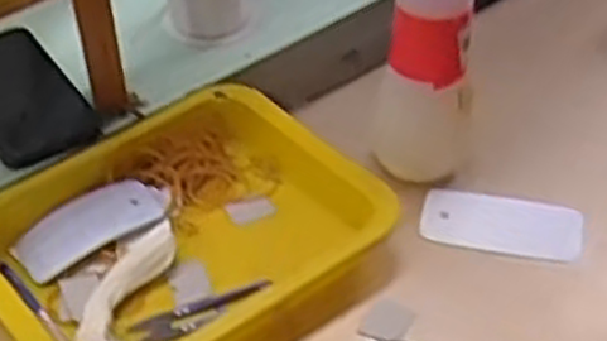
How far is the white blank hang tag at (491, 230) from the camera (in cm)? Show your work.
Endpoints: (420, 214), (584, 238)
Actual size ≈ 11.3 cm
Size in the image = √((584 − 420)² + (238 − 214)²) = 166 px
Focal length ≈ 980 px
Distance = focal length × actual size / size in the image = 980 × 11.3 / 166 = 66.7 cm
